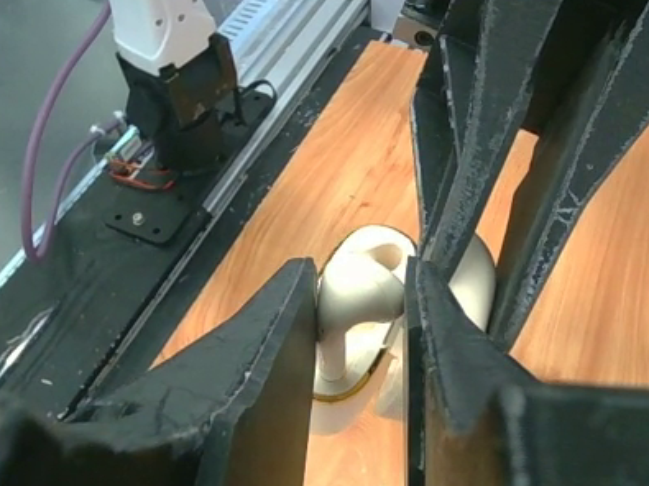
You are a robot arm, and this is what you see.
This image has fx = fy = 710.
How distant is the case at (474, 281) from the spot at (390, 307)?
2.5 centimetres
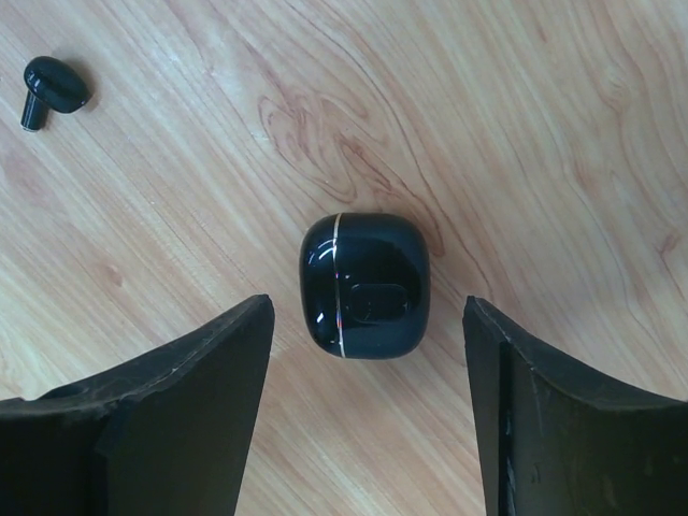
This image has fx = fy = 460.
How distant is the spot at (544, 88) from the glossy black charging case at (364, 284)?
8.4 centimetres
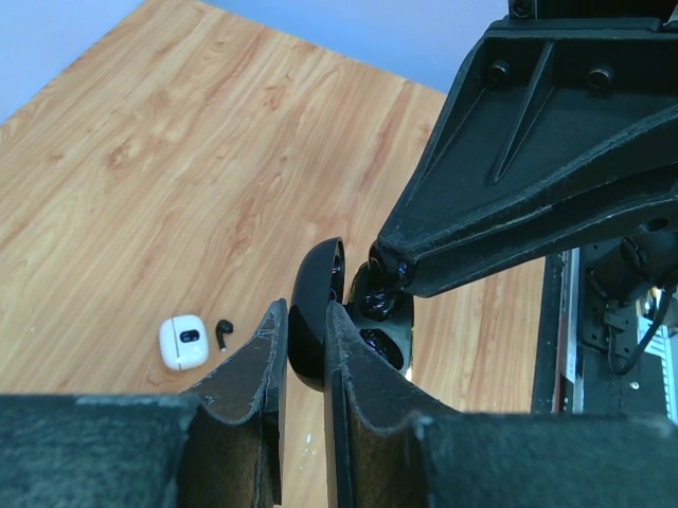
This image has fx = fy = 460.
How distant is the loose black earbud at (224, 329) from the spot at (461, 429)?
45.4 centimetres
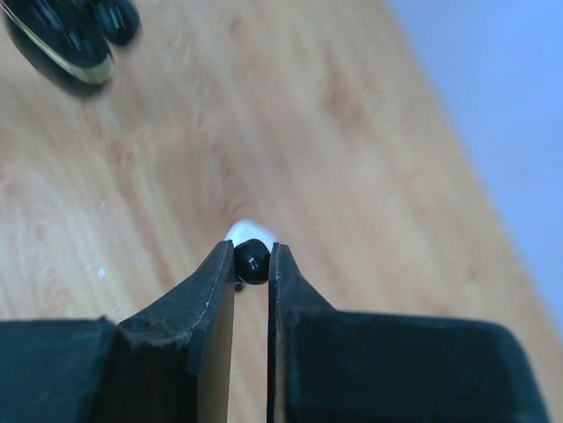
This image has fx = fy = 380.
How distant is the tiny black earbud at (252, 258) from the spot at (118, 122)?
34.1 centimetres
